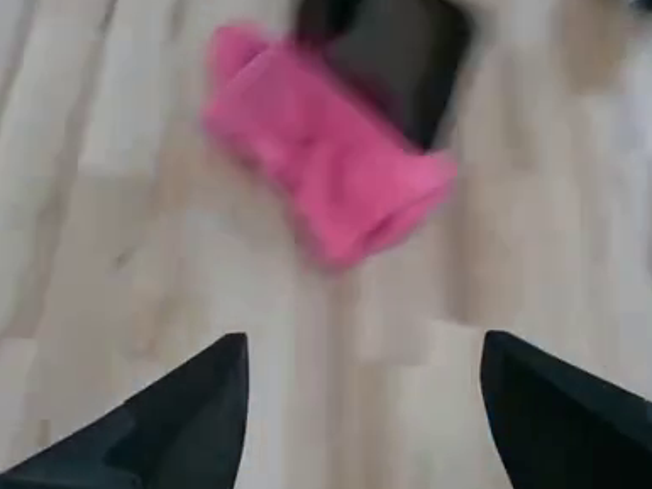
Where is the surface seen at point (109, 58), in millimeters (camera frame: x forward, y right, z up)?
(356, -140, 120)

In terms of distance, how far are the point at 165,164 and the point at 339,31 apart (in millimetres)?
132

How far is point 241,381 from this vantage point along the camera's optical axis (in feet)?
0.30

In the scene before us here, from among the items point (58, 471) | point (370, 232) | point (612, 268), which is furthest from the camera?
point (612, 268)

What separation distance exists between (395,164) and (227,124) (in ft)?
0.38

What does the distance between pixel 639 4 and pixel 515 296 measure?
0.43 meters

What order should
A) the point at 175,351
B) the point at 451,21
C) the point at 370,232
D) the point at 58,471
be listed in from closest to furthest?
the point at 58,471
the point at 451,21
the point at 175,351
the point at 370,232

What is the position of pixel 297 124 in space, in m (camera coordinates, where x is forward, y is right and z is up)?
(0.366, -0.019, 0.079)

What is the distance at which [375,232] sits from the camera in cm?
36.1

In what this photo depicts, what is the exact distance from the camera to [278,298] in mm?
336

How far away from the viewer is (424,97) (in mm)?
265

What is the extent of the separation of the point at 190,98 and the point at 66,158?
8.9 centimetres

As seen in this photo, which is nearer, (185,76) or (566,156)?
(185,76)

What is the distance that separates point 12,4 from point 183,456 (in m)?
0.38

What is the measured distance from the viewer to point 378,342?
348 mm

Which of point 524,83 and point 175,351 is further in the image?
point 524,83

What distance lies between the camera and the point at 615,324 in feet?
1.40

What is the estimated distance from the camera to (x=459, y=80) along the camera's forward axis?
0.831ft

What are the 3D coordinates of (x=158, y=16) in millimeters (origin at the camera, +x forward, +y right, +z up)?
(383, -116, 158)

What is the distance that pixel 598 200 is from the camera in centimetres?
47.2

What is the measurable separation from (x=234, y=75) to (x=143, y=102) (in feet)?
0.21

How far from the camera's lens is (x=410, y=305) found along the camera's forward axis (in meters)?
0.37

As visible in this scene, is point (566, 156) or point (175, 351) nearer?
point (175, 351)
